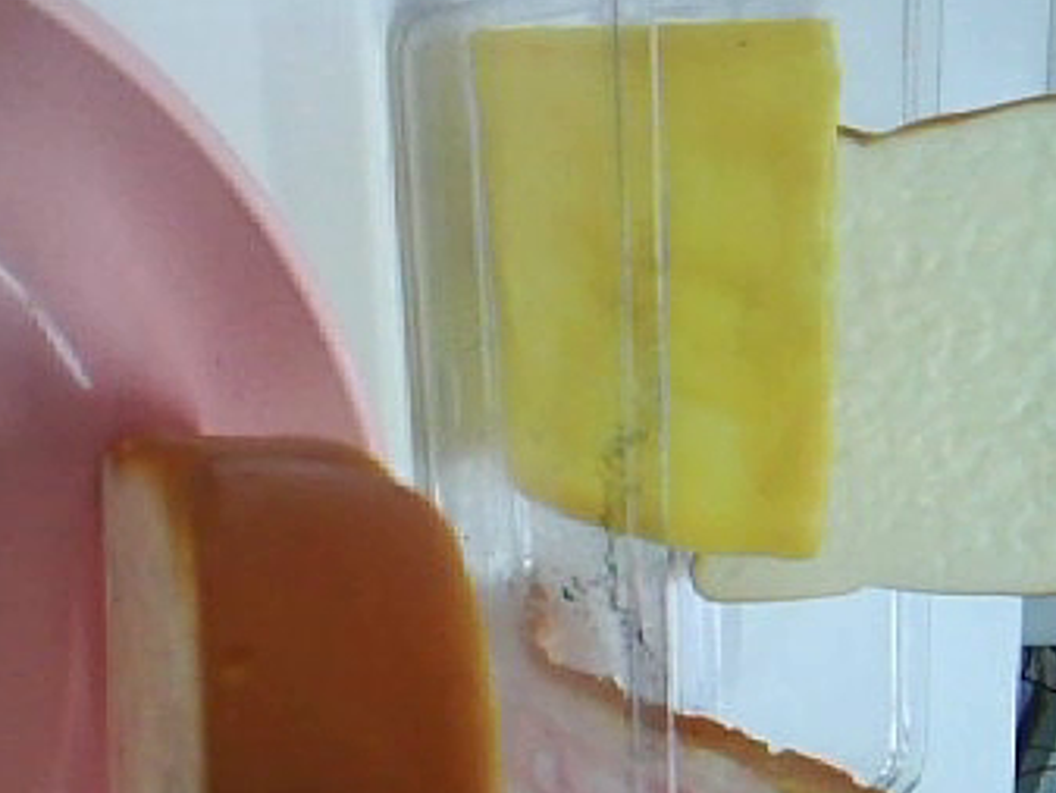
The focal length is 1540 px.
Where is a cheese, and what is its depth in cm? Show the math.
Position in the image: (587, 148)
Edges: (656, 29), (656, 537)
Size in the image = 537 − 29 = 508 px
True size ≈ 7.8 cm
Distance = focal length × true size ÷ size in the image = 1540 × 7.8 ÷ 508 = 23.6 cm
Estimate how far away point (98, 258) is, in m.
0.194
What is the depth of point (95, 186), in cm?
18.7
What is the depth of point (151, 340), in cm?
20.4
